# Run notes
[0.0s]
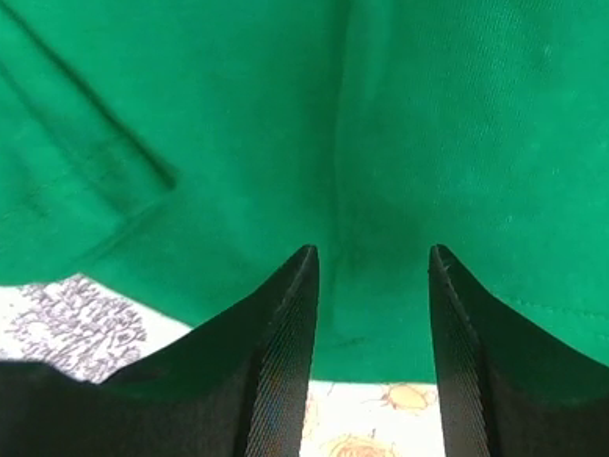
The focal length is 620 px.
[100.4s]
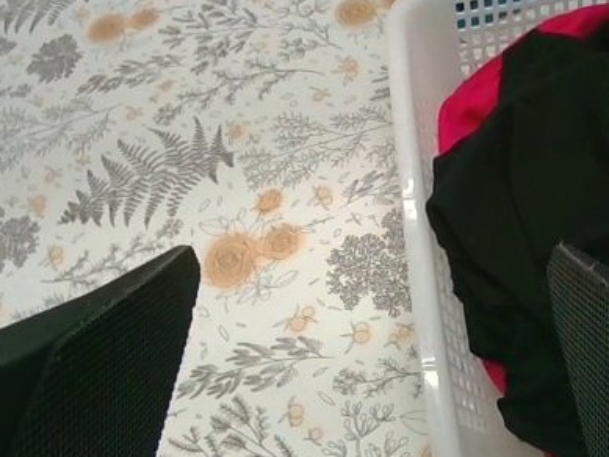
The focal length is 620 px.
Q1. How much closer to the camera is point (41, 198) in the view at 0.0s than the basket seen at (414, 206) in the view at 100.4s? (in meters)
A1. 0.200

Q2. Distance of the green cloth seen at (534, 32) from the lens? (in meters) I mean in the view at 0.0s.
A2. 0.125

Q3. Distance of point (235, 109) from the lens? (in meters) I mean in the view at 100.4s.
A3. 0.555

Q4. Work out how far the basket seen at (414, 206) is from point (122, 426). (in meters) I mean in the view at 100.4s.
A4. 0.263

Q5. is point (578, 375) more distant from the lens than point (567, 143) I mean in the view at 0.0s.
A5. No

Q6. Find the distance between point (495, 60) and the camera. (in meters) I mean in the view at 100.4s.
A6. 0.442

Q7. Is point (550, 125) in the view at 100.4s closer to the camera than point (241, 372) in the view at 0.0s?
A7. No

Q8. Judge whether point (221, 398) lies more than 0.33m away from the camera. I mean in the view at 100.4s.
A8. Yes

